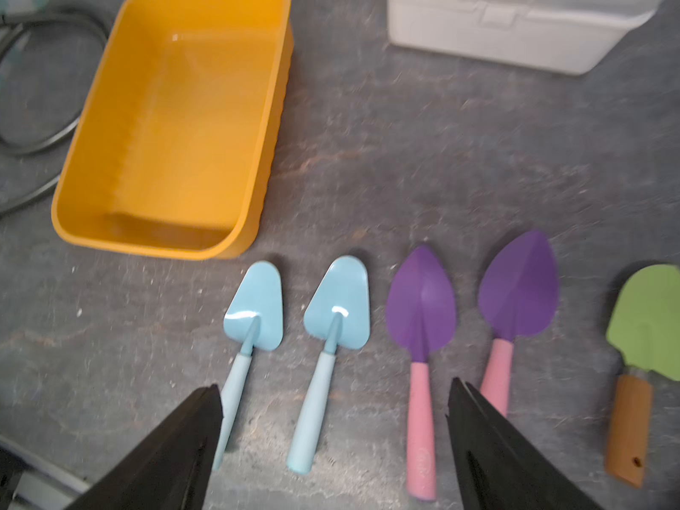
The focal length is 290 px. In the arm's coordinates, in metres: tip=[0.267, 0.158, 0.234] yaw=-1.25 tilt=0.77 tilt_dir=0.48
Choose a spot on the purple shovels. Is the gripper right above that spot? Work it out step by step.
Purple shovels: pixel (420, 304)
Going straight down, the gripper lands at: (360, 362)
Offset right in the image ≈ 0.066 m
Offset up in the image ≈ 0.056 m
Image right, in the arm's axes = (cos(yaw), sin(yaw)) = (cos(-1.25), sin(-1.25)) = (0.315, -0.949)
Image up, in the arm's axes = (-sin(yaw), cos(yaw)) = (0.949, 0.315)
Move = offset right * image right + offset up * image up = 0.066 * (0.315, -0.949) + 0.056 * (0.949, 0.315) = (0.074, -0.045) m
New position = tip + move = (0.267, 0.158) + (0.074, -0.045) = (0.341, 0.113) m
Distance to move = sqrt(0.074^2 + (-0.045)^2) = 0.087 m
Lined up (within 0.02 m)? 0.087 >= 0.02, so no
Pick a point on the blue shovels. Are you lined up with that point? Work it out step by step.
Blue shovels: pixel (327, 309)
Going straight down, the gripper lands at: (360, 362)
Offset right in the image ≈ -0.036 m
Offset up in the image ≈ 0.053 m
Image right, in the arm's axes = (cos(yaw), sin(yaw)) = (cos(-1.25), sin(-1.25)) = (0.315, -0.949)
Image up, in the arm's axes = (-sin(yaw), cos(yaw)) = (0.949, 0.315)
Move = offset right * image right + offset up * image up = -0.036 * (0.315, -0.949) + 0.053 * (0.949, 0.315) = (0.039, 0.051) m
New position = tip + move = (0.267, 0.158) + (0.039, 0.051) = (0.306, 0.209) m
Distance to move = sqrt(0.039^2 + 0.051^2) = 0.064 m
Lined up (within 0.02 m)? 0.064 >= 0.02, so no
